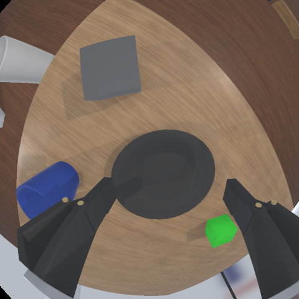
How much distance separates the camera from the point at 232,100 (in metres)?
0.17

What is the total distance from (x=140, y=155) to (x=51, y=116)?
14.3cm

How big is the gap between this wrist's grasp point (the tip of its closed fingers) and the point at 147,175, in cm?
8.3

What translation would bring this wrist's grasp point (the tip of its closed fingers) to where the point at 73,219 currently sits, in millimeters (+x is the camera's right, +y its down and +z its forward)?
(-62, 2, -52)

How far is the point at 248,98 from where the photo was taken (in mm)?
881

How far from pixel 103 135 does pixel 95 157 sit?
0.04 m

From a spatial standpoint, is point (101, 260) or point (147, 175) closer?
point (147, 175)

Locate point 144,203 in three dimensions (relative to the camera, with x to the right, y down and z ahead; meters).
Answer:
(-0.010, 0.087, 0.207)

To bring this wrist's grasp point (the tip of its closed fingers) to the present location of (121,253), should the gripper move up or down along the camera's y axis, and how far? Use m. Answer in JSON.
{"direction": "down", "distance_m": 0.233}

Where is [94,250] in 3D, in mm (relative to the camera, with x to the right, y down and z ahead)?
(-157, 266, 272)

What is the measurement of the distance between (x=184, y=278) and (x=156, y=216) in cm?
56.7

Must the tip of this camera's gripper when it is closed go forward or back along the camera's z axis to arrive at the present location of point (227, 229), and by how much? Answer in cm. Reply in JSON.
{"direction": "forward", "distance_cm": 9.9}

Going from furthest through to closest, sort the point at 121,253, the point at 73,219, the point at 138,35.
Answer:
the point at 121,253
the point at 138,35
the point at 73,219

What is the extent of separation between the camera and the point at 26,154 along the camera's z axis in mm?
172

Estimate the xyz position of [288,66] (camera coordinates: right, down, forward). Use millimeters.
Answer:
(1562, -998, 735)

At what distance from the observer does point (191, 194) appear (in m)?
0.21

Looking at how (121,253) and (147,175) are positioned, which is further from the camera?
(121,253)

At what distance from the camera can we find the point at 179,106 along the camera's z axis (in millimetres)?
167

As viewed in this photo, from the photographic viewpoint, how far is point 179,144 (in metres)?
0.17

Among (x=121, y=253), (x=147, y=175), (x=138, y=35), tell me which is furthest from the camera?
(x=121, y=253)

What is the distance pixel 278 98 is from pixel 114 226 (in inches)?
67.63

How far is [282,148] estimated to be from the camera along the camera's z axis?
1.10 m

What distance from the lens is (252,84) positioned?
0.84 m

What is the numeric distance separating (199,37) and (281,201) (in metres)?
1.11

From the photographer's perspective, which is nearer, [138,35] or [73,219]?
[73,219]

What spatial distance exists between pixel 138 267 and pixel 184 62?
0.53 metres

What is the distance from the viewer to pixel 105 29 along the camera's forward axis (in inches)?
4.84
